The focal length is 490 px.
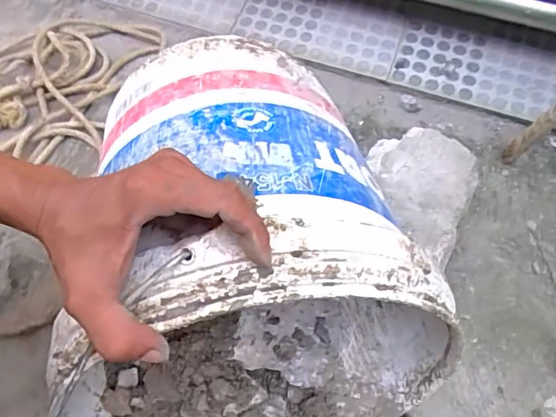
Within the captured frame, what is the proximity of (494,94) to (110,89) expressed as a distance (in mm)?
626

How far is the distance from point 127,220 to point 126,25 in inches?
30.28

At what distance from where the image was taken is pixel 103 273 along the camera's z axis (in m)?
0.254

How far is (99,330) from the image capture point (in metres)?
0.249

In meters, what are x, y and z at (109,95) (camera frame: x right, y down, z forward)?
(-0.269, -0.180, 0.795)

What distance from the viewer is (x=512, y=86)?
81.1 centimetres

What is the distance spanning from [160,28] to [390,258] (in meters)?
0.759

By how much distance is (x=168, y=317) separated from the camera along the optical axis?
10.50 inches

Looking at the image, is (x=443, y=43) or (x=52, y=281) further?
(x=443, y=43)

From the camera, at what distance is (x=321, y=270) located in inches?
11.11

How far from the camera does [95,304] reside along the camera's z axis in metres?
0.248

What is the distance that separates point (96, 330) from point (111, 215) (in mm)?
59

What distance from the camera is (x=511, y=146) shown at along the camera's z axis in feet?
2.383

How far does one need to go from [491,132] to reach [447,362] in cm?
51.6

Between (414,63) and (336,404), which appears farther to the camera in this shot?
(414,63)

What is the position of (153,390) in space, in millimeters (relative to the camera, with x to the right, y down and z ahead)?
(-108, 157, 422)

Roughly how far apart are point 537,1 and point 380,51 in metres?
0.249

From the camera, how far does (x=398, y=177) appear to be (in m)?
0.600

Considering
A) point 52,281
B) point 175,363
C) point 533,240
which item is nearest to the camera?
point 175,363

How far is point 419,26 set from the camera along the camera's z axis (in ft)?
2.805

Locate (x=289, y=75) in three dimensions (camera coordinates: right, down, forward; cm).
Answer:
(1.1, -12.3, 46.0)

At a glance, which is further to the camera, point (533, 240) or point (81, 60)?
point (81, 60)

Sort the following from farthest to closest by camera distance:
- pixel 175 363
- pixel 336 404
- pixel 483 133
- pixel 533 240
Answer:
1. pixel 483 133
2. pixel 533 240
3. pixel 336 404
4. pixel 175 363
